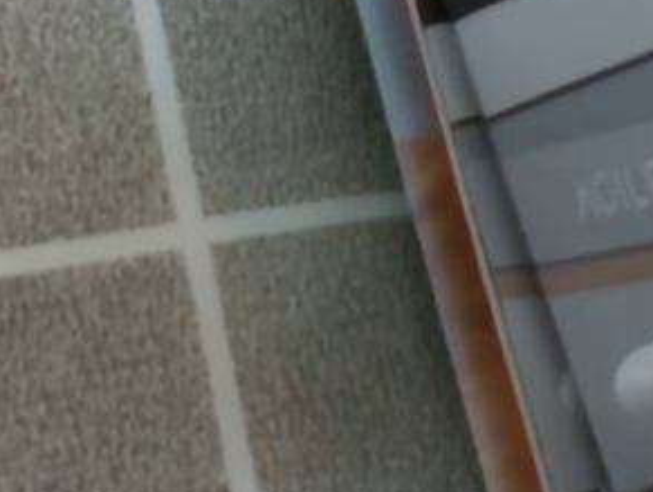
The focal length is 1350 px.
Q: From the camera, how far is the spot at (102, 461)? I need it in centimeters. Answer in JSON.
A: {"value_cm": 18.1}
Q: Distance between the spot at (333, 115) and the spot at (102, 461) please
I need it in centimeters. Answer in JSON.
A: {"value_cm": 6.2}
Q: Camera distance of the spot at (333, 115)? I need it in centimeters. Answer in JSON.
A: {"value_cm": 20.3}
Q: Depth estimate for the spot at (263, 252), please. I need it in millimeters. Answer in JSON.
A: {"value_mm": 194}
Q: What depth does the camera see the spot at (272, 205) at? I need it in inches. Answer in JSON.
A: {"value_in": 7.7}
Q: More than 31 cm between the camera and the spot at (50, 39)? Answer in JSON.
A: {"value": false}
